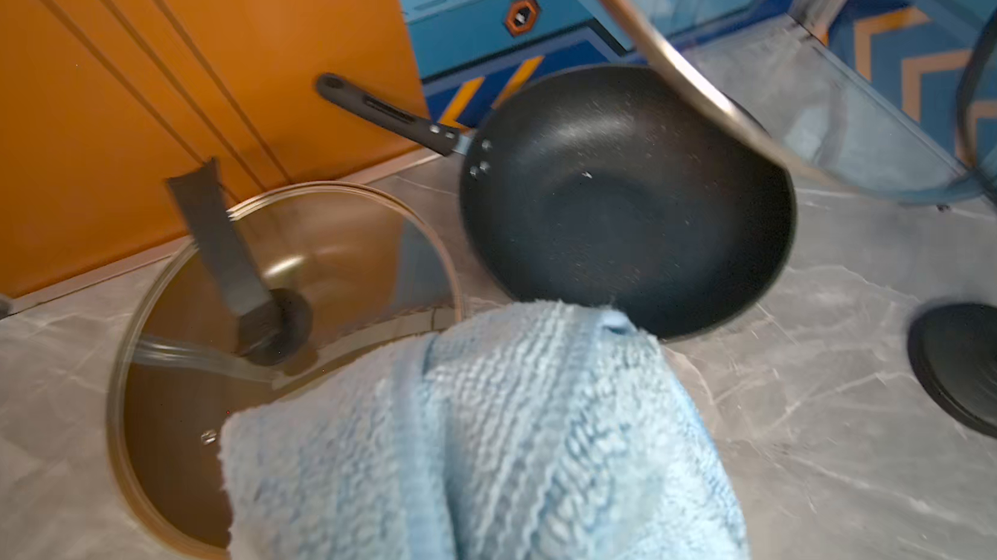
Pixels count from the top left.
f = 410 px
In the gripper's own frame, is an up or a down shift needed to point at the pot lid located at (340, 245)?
Down.
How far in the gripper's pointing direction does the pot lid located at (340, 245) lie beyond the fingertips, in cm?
Around 33.3 centimetres.
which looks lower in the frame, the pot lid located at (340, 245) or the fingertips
The fingertips.
